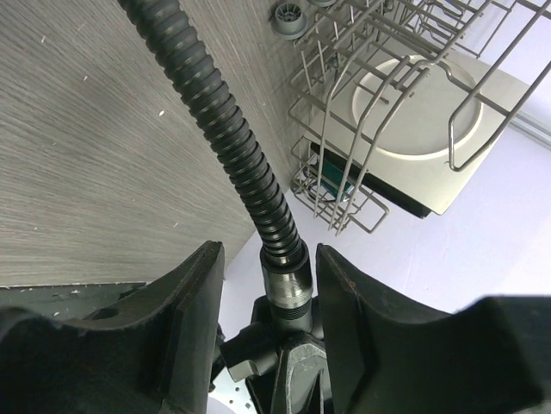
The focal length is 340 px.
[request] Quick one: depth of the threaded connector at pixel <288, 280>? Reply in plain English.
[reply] The camera is separated from the threaded connector at pixel <288, 280> by 13.3 centimeters.
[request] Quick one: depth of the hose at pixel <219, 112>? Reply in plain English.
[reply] The camera is separated from the hose at pixel <219, 112> by 10.0 centimeters.
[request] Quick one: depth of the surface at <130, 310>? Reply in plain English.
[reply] The camera is separated from the surface at <130, 310> by 7.5 centimeters.
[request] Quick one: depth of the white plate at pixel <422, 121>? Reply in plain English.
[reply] The camera is separated from the white plate at pixel <422, 121> by 42.0 centimeters.
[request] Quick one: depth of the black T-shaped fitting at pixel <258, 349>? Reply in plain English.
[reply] The camera is separated from the black T-shaped fitting at pixel <258, 349> by 17.0 centimeters.
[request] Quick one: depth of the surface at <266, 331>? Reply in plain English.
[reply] The camera is separated from the surface at <266, 331> by 17.2 centimeters.
